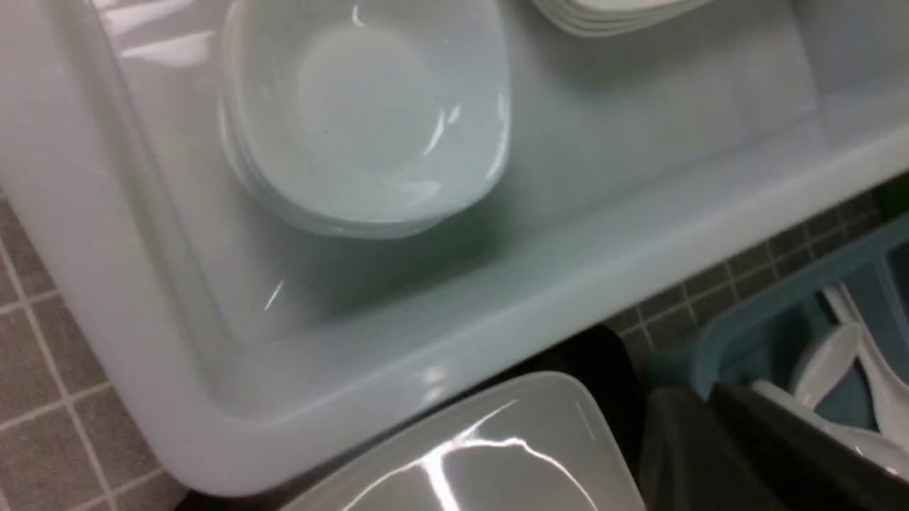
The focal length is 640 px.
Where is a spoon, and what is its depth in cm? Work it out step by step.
Pixel: (831, 355)
Edges: (796, 400), (856, 323)
Span in pixels = √((856 - 796)² + (400 - 323)²) = 98 px
Actual span ≈ 6.5 cm
Distance from the camera = focal length · actual span / span in pixels = 640 · 6.5 / 98 = 42.4 cm
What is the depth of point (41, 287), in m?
0.294
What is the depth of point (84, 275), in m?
0.187
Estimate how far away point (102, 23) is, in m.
0.310
